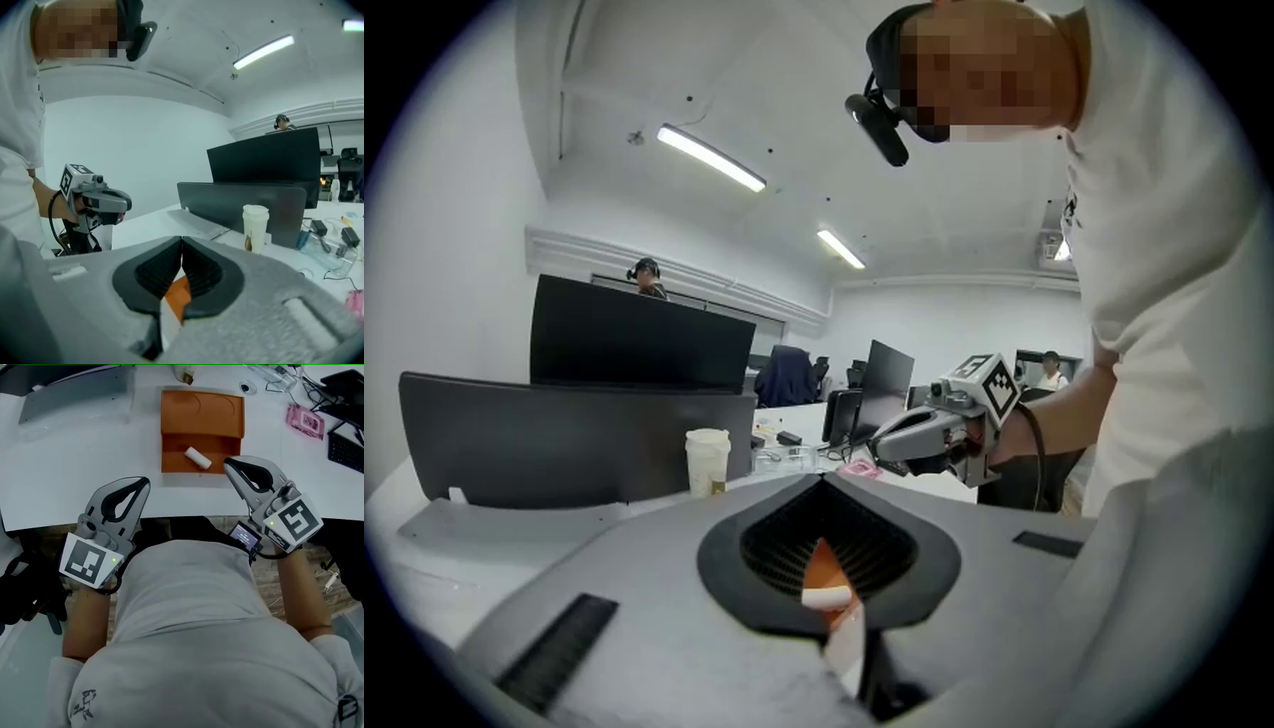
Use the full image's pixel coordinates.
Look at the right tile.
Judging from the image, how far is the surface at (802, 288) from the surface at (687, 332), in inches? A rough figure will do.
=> 161 in
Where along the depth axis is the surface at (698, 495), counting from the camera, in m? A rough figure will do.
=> 0.36 m
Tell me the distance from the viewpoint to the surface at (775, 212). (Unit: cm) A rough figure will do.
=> 304 cm
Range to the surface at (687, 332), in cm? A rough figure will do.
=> 55 cm
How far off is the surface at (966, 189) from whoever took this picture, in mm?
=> 1992 mm
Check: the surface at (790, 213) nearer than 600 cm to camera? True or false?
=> true
